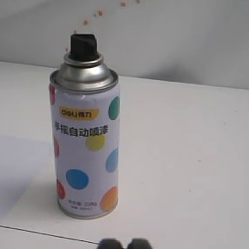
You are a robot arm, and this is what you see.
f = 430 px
open gripper how much for the spray can near (84, 141) in cm? That'd be about 5.9 centimeters.
How far into the scene is the spray can near (84, 141), counting from the camera in cm? Roughly 36.4 centimeters from the viewpoint.
Length of the spray can near (84, 141) in cm? About 16.7 centimeters, I think.
